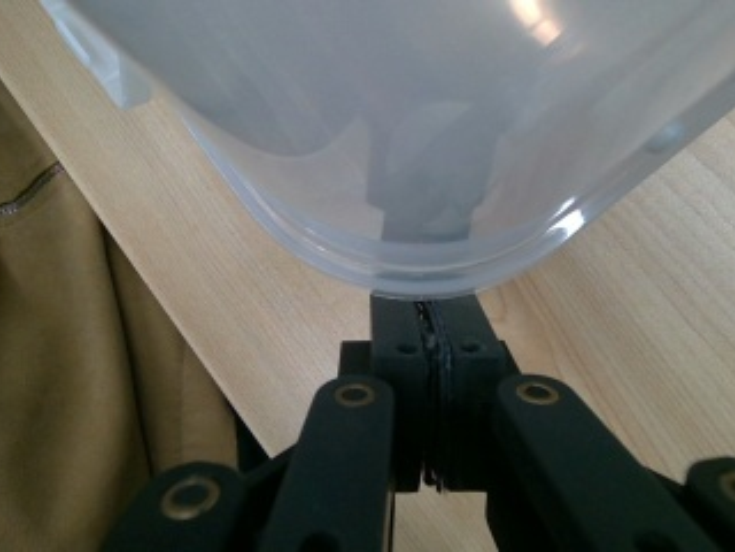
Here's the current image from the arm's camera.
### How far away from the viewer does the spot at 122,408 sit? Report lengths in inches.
9.6 in.

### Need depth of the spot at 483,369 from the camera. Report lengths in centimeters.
7.9 cm.

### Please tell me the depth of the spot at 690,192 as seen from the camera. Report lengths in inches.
7.5 in.

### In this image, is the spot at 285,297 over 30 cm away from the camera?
Nope.

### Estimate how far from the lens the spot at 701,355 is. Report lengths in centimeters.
19.0 cm.

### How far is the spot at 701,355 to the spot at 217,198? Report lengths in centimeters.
21.1 cm.

